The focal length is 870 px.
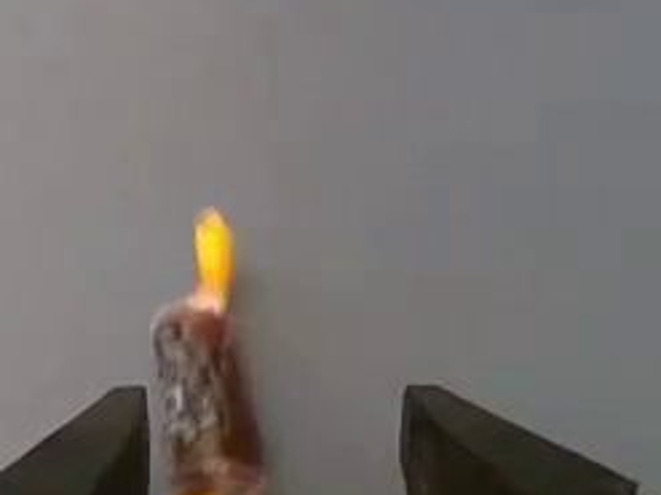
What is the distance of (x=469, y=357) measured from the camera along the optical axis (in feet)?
0.47

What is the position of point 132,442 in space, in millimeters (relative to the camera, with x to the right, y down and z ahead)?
(-20, 20, 86)

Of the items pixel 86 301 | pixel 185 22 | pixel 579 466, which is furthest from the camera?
pixel 185 22

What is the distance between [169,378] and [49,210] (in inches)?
1.62

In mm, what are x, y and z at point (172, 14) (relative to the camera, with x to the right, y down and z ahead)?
(-35, -50, 187)

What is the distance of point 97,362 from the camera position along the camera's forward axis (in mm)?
132

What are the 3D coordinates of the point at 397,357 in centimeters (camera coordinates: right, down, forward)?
(1.0, 1.8, 14.2)

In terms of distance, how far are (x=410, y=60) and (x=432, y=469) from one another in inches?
4.37

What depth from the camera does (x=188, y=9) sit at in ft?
0.62

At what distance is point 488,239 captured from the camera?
0.529 feet

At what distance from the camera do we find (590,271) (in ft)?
0.53

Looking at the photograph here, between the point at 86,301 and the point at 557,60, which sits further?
the point at 557,60

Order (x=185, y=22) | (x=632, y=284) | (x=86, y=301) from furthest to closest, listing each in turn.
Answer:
(x=185, y=22) > (x=632, y=284) > (x=86, y=301)

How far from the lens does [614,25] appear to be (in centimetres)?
20.8

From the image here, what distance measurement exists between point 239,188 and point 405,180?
0.03 metres

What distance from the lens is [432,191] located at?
16.6 cm

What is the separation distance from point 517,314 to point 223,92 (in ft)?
0.23

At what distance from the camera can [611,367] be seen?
0.15 m

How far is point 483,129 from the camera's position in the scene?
0.18m

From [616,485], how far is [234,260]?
0.08m

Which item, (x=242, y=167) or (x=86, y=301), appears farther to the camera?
(x=242, y=167)

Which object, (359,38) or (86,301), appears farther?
(359,38)
